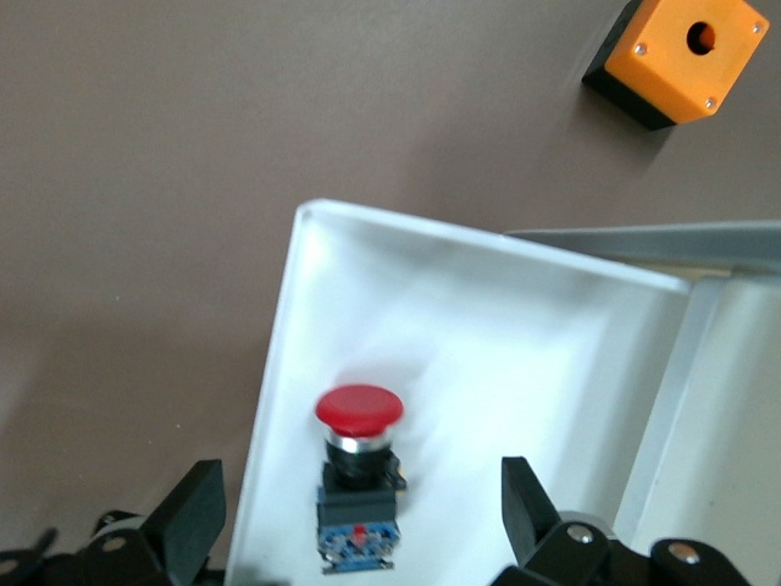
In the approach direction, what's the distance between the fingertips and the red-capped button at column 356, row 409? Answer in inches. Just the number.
1.7
